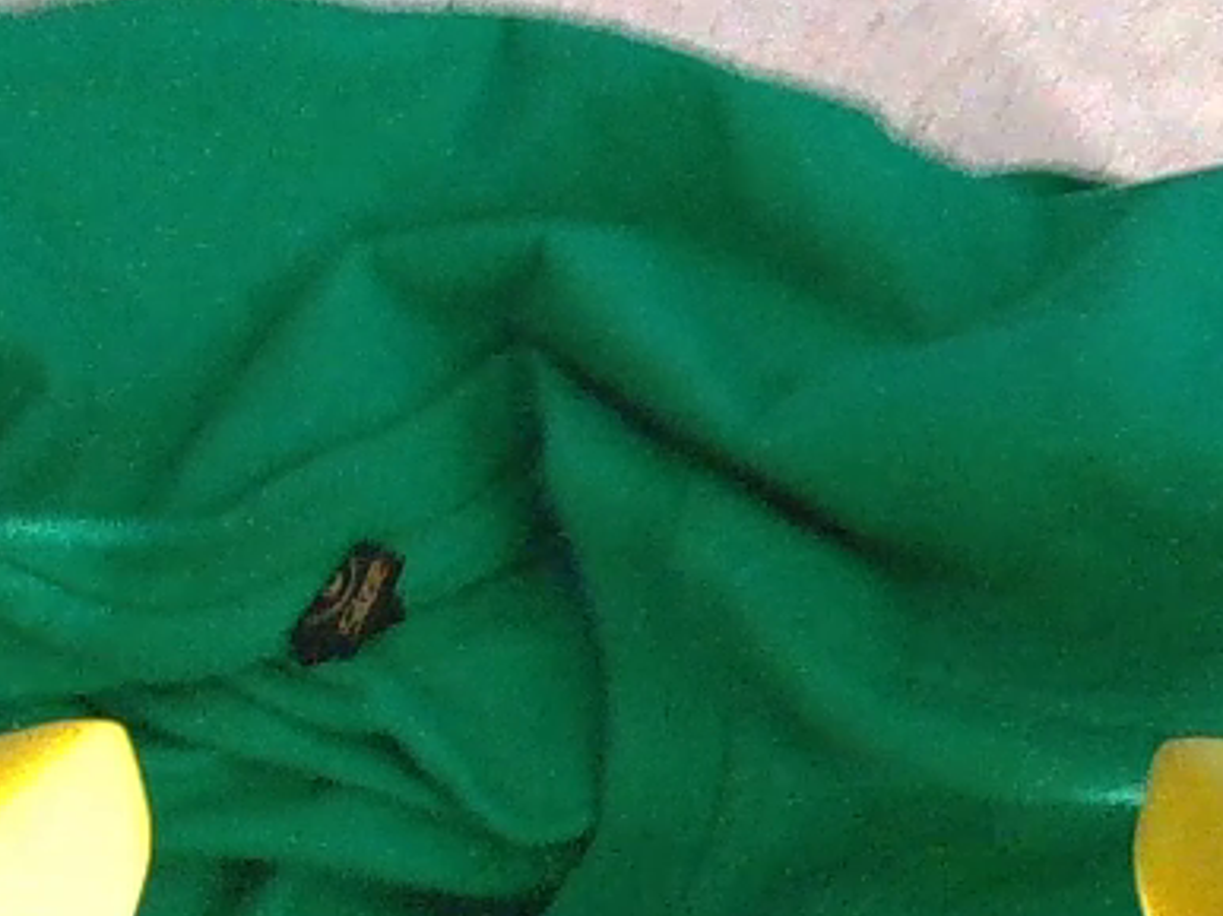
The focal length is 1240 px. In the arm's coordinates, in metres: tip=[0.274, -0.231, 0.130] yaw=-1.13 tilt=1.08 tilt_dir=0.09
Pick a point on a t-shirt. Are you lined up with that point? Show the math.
T-shirt: pixel (644, 540)
Spot straight below the gripper: (232, 898)
Offset right in the picture ~ 0.038 m
Offset up in the picture ~ 0.046 m
Picture right, in the arm's axes = (cos(yaw), sin(yaw)) = (cos(-1.13), sin(-1.13)) = (0.427, -0.904)
Picture up, in the arm's axes = (-sin(yaw), cos(yaw)) = (0.904, 0.427)
Move = offset right * picture right + offset up * picture up = 0.038 * (0.427, -0.904) + 0.046 * (0.904, 0.427) = (0.058, -0.015) m
New position = tip + move = (0.274, -0.231) + (0.058, -0.015) = (0.332, -0.246) m
Length of the move = sqrt(0.058**2 + (-0.015)**2) = 0.060 m
Lined up (within 0.02 m)? 0.060 >= 0.02, so no
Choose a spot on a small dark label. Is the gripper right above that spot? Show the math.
Small dark label: pixel (356, 603)
Spot straight below the gripper: (232, 898)
Offset right in the picture ~ 0.004 m
Offset up in the picture ~ 0.036 m
Picture right, in the arm's axes = (cos(yaw), sin(yaw)) = (cos(-1.13), sin(-1.13)) = (0.427, -0.904)
Picture up, in the arm's axes = (-sin(yaw), cos(yaw)) = (0.904, 0.427)
Move = offset right * picture right + offset up * picture up = 0.004 * (0.427, -0.904) + 0.036 * (0.904, 0.427) = (0.034, 0.012) m
New position = tip + move = (0.274, -0.231) + (0.034, 0.012) = (0.308, -0.219) m
Length of the move = sqrt(0.034**2 + 0.012**2) = 0.036 m
Lined up (within 0.02 m)? 0.036 >= 0.02, so no
